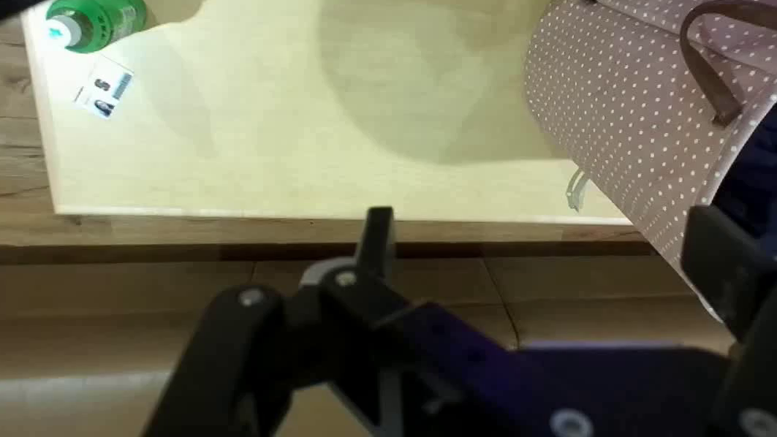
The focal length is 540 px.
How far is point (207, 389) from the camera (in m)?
0.083
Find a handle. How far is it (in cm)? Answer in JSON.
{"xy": [705, 75], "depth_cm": 51.6}
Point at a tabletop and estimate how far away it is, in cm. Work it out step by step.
Location: (263, 152)
Endpoints: (28, 60), (521, 68)
Apparent size = √((521 − 28)² + (68 − 60)²) = 493 px
Real size ≈ 73.9 cm
Distance = focal length × real size / apparent size = 540 × 73.9 / 493 = 80.9 cm
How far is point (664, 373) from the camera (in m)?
0.090
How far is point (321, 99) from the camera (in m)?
0.868
